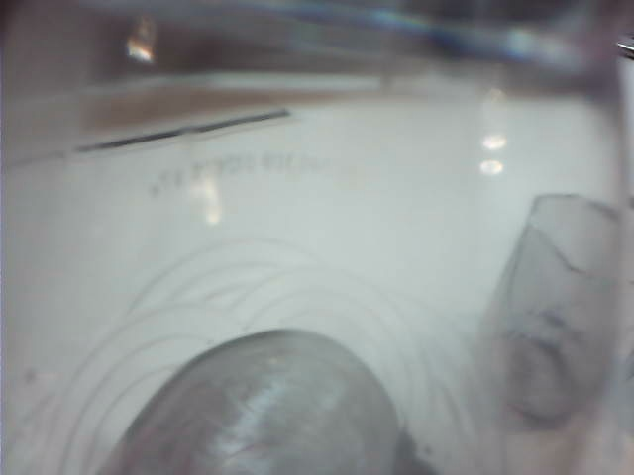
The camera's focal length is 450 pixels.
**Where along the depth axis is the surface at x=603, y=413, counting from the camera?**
Its depth is about 24.7 cm.

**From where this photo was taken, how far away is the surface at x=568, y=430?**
About 23.6 cm from the camera.

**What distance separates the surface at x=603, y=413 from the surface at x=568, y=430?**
Roughly 2.8 cm in a straight line.

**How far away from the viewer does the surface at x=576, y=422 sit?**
I'd estimate 24.0 cm.

